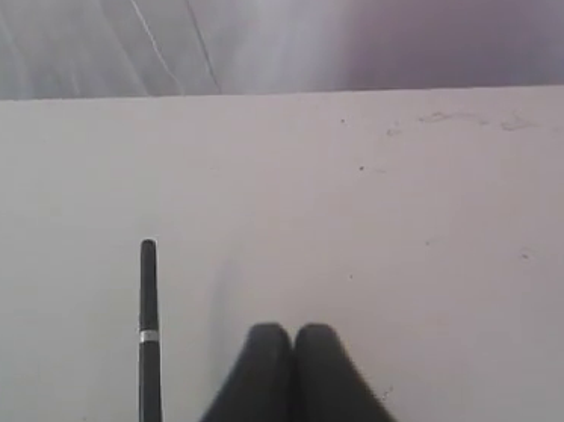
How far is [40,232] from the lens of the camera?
1.619 ft

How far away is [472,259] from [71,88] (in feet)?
1.566

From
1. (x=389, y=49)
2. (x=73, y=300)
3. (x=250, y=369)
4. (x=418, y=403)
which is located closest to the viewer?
(x=250, y=369)

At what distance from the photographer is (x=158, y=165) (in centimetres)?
50.5

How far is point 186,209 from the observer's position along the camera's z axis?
1.544 ft

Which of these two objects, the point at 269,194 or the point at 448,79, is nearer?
the point at 269,194

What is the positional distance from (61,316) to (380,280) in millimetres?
189

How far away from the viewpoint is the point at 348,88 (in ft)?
1.963

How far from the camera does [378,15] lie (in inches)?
21.08

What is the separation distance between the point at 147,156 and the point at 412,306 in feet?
0.735

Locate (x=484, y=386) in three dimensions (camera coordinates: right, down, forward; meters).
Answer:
(0.092, 0.079, 0.346)

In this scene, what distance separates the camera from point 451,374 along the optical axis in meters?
0.354

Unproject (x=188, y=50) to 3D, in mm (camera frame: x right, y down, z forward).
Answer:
(-81, -138, 637)

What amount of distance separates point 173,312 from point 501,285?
177mm

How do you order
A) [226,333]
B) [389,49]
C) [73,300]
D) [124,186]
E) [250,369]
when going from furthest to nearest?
[389,49] → [124,186] → [73,300] → [226,333] → [250,369]

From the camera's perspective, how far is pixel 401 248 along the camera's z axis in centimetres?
40.7

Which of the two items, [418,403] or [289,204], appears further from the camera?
[289,204]

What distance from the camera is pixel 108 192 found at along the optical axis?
50.2 centimetres

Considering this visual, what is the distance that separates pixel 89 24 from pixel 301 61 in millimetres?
200

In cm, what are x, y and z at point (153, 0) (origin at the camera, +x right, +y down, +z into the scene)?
(-10.6, -17.3, 60.7)

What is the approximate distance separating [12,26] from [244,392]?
2.191ft

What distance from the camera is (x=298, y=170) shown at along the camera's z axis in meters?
0.467

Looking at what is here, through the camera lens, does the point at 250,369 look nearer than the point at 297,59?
Yes
